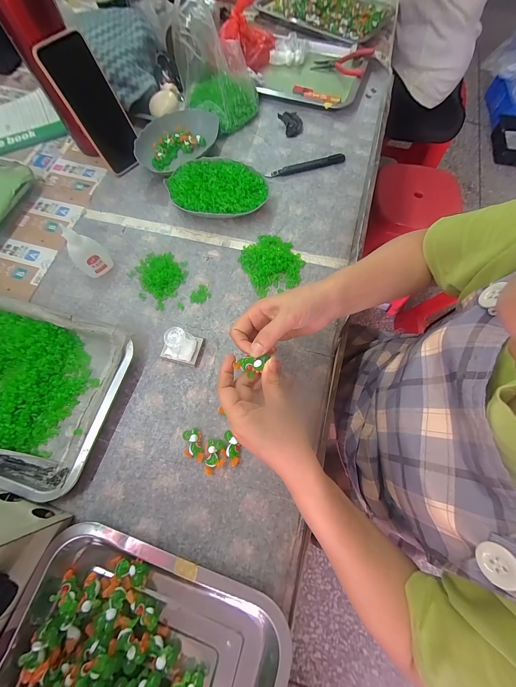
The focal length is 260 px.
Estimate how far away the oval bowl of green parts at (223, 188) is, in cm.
44.1
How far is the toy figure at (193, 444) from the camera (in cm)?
32.0
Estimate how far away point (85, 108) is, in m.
0.405
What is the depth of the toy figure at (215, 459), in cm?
31.4
